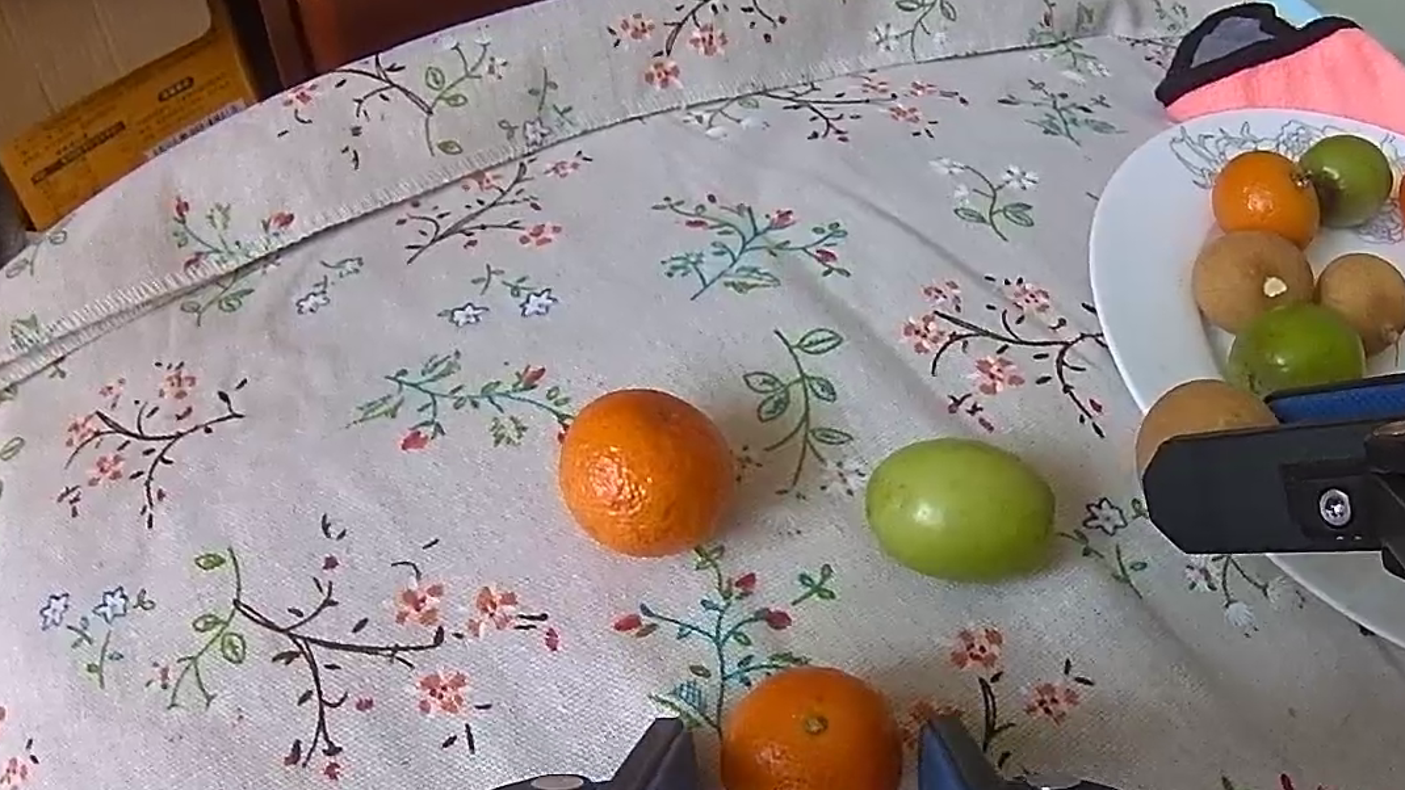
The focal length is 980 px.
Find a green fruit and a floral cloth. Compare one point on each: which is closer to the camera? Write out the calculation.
Green fruit: pixel (947, 507), depth ≈ 17.9 cm
Floral cloth: pixel (218, 466), depth ≈ 19.9 cm
Depths: 17.9 < 19.9
Closer: green fruit
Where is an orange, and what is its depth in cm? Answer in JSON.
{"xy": [809, 756], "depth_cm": 14.7}
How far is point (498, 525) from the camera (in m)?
0.20
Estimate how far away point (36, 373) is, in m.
0.21
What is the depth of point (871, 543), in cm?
19.7
